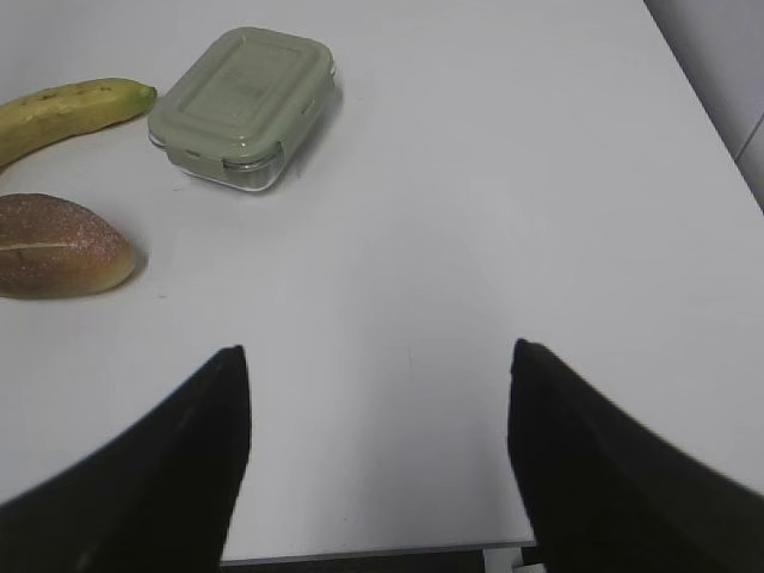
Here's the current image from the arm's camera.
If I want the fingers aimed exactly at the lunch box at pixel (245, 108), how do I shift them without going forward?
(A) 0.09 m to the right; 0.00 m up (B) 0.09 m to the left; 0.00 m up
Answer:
B
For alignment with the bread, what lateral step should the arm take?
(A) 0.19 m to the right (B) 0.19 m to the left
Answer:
B
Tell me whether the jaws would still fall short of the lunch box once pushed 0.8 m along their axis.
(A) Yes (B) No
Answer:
B
